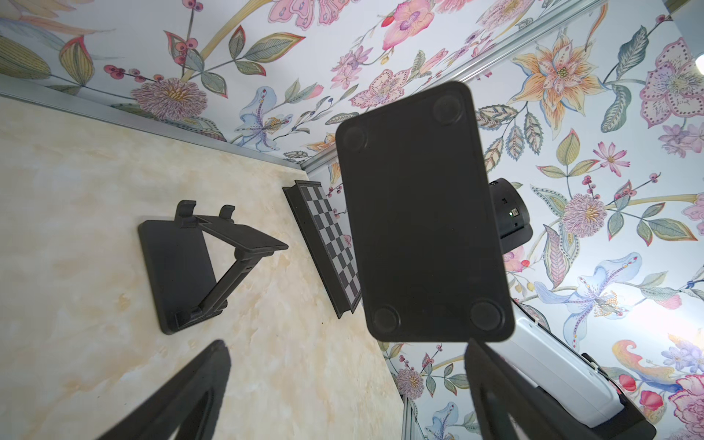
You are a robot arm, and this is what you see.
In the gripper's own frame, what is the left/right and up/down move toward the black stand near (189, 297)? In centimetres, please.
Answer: left 17.7 / down 11.2
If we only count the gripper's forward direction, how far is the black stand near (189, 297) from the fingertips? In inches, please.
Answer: 5.6
